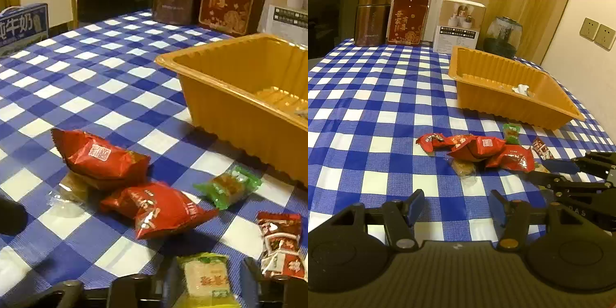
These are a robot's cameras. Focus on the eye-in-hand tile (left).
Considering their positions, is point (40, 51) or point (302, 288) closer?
point (302, 288)

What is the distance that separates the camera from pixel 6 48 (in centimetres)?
80.9

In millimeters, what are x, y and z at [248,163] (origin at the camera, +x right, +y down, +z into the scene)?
(77, 7, 243)

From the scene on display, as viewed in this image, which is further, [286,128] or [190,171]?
[190,171]

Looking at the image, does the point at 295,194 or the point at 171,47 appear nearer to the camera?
the point at 295,194

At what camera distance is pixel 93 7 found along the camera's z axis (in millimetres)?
933

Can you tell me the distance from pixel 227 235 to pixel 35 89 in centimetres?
28.6

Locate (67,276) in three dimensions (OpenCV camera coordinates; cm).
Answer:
(-5.2, 6.8, 16.1)

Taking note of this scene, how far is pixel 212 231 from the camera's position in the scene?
0.612ft

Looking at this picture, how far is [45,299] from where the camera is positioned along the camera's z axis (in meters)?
0.077

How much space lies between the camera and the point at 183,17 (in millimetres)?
584

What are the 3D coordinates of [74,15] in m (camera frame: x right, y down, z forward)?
(-0.441, -0.732, 1.467)

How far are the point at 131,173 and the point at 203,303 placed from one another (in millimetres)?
86

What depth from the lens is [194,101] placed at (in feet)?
0.864

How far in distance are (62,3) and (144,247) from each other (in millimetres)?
1521

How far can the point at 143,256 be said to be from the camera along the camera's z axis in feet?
0.567

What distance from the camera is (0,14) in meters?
0.770

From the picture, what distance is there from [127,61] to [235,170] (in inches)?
10.47

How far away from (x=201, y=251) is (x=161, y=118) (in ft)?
0.516

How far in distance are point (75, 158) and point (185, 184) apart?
84 millimetres

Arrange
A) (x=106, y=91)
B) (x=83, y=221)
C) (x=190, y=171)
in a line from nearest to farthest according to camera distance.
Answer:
(x=83, y=221) → (x=190, y=171) → (x=106, y=91)

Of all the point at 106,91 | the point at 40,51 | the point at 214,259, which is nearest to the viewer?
the point at 214,259

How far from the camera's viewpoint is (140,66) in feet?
1.326
